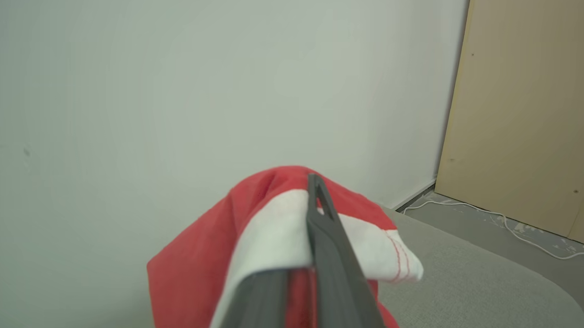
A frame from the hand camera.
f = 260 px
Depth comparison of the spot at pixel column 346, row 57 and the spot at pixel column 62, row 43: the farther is the spot at pixel column 346, row 57.
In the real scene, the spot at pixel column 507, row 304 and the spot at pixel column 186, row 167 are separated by 59.0 centimeters, point to point.
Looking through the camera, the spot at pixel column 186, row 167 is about 49.7 centimeters away.
